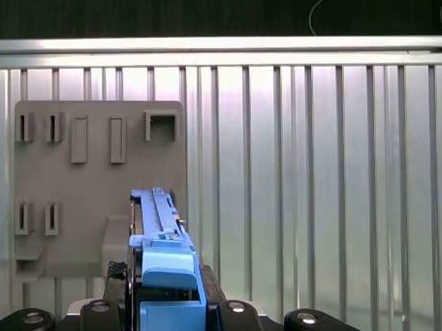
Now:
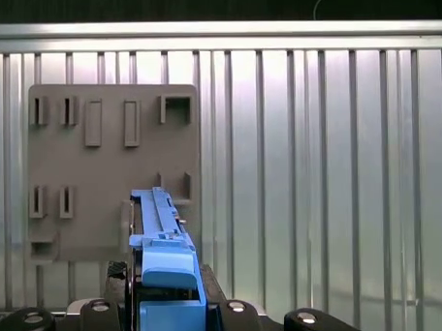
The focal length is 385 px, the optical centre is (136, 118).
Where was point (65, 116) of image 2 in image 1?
[51, 133]
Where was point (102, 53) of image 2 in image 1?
[88, 69]
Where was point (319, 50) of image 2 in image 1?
[306, 66]
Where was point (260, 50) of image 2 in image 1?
[246, 66]
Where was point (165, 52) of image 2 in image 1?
[151, 68]
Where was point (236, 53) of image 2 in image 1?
[222, 69]
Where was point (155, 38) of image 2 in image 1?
[142, 53]
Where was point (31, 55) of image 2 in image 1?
[17, 71]
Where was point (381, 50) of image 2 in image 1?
[368, 66]
